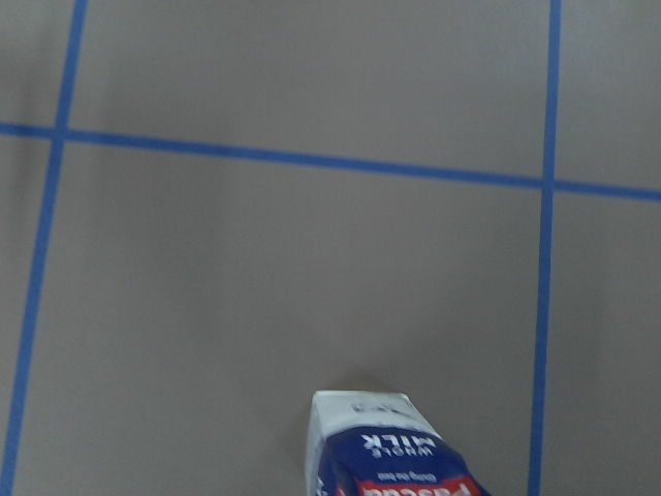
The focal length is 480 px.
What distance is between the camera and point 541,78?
0.418m

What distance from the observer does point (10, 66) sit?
1.248 feet

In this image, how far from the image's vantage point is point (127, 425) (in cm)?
36.5

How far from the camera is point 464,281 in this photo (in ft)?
1.314

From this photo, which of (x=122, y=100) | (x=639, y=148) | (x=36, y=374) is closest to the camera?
(x=36, y=374)

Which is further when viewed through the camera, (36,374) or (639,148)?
(639,148)

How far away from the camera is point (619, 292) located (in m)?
0.404

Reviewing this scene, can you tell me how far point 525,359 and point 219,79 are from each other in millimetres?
342

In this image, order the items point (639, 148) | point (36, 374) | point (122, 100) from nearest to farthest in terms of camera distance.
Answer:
point (36, 374) → point (122, 100) → point (639, 148)

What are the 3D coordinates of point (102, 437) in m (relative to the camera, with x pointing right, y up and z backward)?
(-0.173, -0.142, -0.363)

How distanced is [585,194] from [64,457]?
0.465 metres

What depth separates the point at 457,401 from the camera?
39.1cm

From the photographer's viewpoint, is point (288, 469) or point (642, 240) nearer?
point (288, 469)

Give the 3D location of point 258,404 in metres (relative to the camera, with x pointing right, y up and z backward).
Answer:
(-0.056, -0.120, -0.375)

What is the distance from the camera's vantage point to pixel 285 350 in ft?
1.248

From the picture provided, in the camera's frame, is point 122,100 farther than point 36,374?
Yes

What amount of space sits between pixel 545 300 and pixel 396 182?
159 mm

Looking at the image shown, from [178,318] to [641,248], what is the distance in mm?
390

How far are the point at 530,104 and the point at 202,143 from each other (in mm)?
281

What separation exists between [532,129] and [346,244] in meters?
0.190

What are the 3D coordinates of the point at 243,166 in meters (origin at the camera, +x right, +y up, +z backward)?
(-0.071, 0.068, -0.390)

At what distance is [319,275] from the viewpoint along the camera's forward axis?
0.389 m

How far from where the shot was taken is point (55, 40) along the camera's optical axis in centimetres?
38.7
